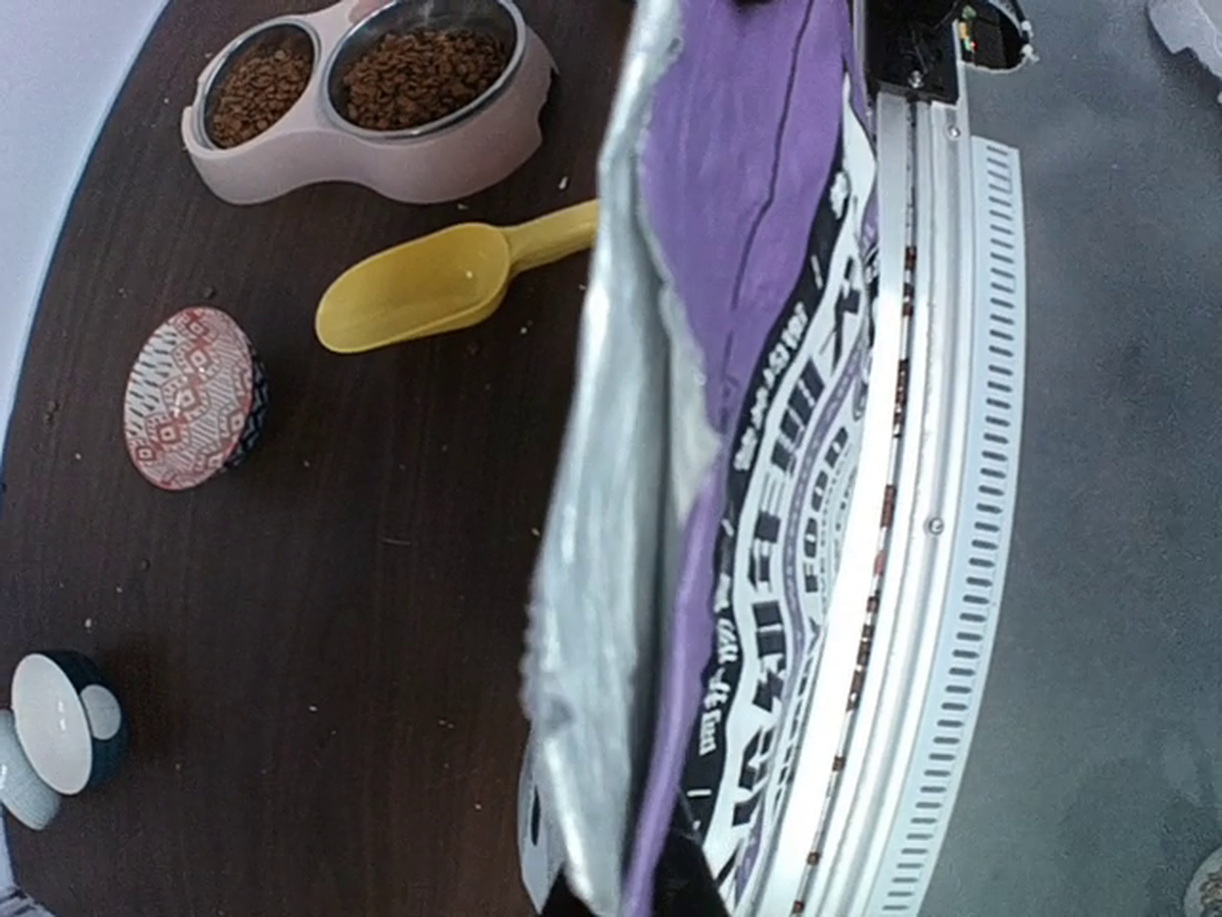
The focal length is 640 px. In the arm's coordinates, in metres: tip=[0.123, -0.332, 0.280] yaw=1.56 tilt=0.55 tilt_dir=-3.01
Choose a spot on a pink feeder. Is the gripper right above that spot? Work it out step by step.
Pink feeder: at (382, 163)
Going straight down, the gripper lands at: (677, 626)
Gap right in the image ≈ -0.182 m
Gap up in the image ≈ 0.283 m
Image right, in the arm's axes = (cos(yaw), sin(yaw)) = (cos(1.56), sin(1.56)) = (0.011, 1.000)
Image up, in the arm's axes = (-sin(yaw), cos(yaw)) = (-1.000, 0.011)
Move = gap right × image right + gap up × image up = -0.182 × (0.011, 1.000) + 0.283 × (-1.000, 0.011) = (-0.285, -0.179) m
New position = tip + move = (0.123, -0.332) + (-0.285, -0.179) = (-0.162, -0.511) m
Length of the move = √((-0.285)² + (-0.179)²) = 0.337 m
Lined up (within 0.02 m)? 0.337 ≥ 0.02, so no
